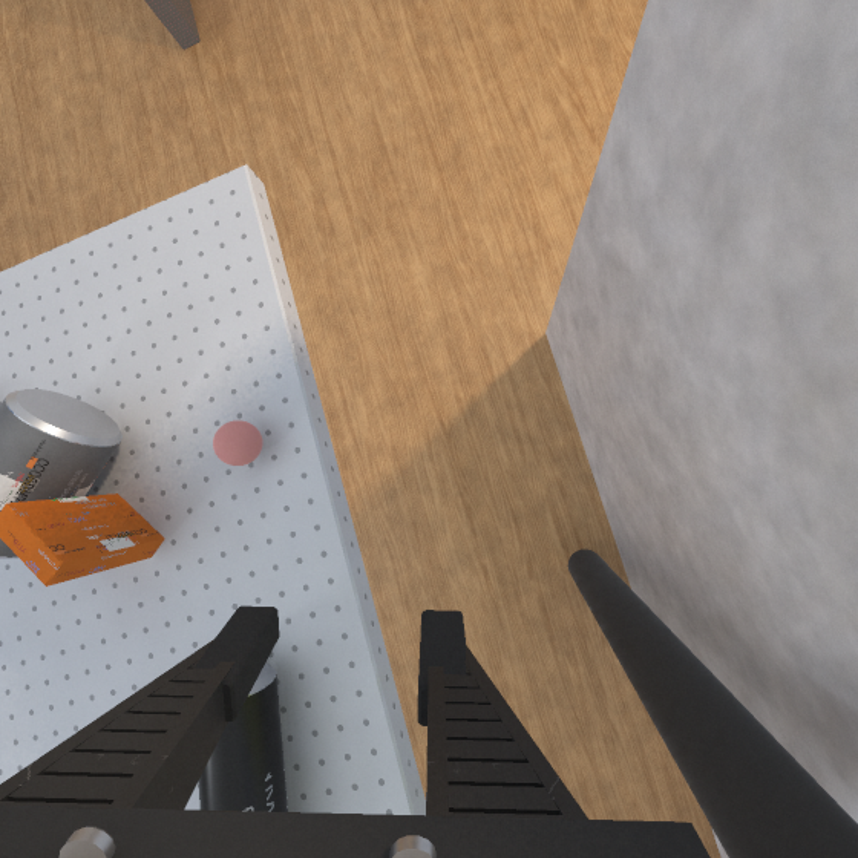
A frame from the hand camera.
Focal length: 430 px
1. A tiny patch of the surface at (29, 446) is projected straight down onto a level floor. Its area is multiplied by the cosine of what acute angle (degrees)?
31
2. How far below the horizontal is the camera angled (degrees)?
79
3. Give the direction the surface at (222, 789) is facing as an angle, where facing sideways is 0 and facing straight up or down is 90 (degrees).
81
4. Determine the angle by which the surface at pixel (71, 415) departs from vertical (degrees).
0
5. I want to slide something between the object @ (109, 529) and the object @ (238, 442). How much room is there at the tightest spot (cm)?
8.8
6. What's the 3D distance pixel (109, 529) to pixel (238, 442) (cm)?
11.8
